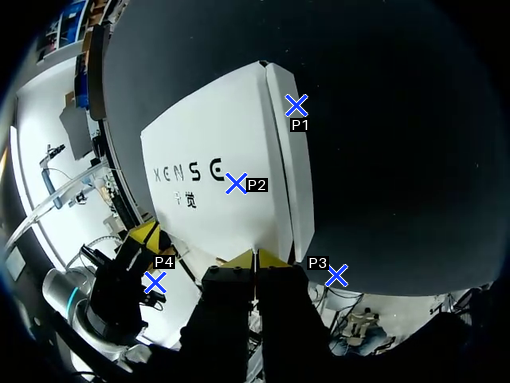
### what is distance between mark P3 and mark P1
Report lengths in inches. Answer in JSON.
{"result_in": 6.9}

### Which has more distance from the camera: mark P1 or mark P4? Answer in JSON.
{"result": "mark P4"}

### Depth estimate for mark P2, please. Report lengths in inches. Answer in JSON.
{"result_in": 3.8}

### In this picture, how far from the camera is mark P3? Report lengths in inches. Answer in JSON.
{"result_in": 6.2}

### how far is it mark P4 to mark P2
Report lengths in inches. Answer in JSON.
{"result_in": 148.3}

